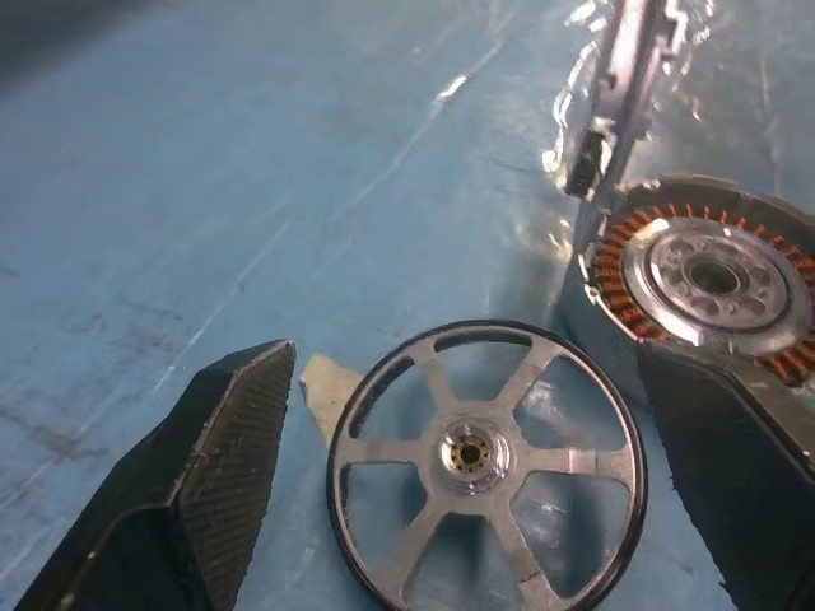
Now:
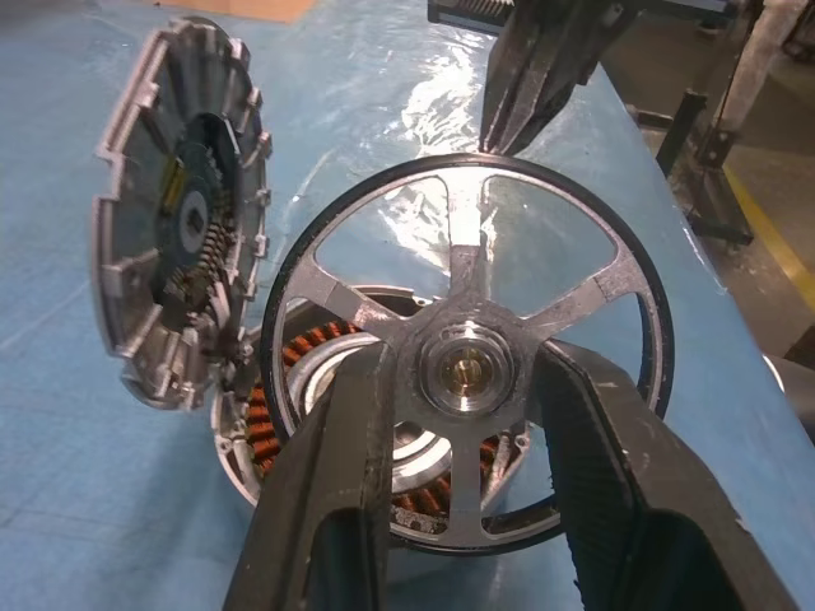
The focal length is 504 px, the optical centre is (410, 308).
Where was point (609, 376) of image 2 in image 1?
on the gripper
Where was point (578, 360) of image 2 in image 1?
on the gripper
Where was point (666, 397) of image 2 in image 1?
on the gripper
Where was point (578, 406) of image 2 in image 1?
on the gripper
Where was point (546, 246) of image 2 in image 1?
out of view
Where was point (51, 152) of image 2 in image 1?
[338, 40]
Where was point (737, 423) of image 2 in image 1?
out of view
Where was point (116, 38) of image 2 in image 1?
out of view
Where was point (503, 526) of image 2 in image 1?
on the gripper
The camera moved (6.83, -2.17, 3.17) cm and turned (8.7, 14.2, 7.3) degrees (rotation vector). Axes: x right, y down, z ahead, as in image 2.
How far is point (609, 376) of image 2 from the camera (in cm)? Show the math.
Same point in image 1: it moves with the camera, so can't triangulate
Depth by eye ~ 7.5 cm
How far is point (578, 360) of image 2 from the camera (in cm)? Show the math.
Same point in image 1: it moves with the camera, so can't triangulate
Depth by eye ~ 8.1 cm
